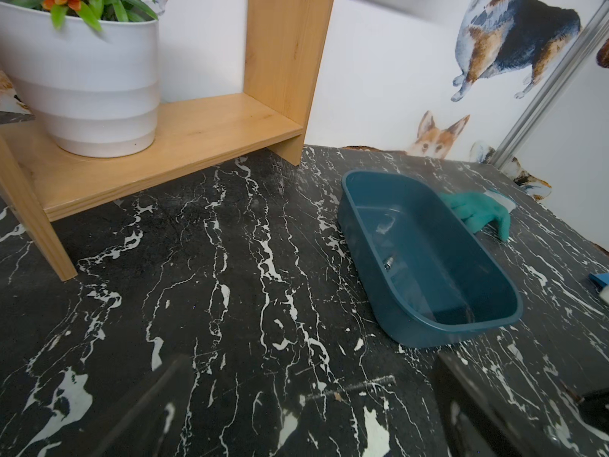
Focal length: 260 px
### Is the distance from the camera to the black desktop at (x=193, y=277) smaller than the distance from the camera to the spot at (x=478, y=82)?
Yes

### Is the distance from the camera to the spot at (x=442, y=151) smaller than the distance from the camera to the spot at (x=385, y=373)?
No

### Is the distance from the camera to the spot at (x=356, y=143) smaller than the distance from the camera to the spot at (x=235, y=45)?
No

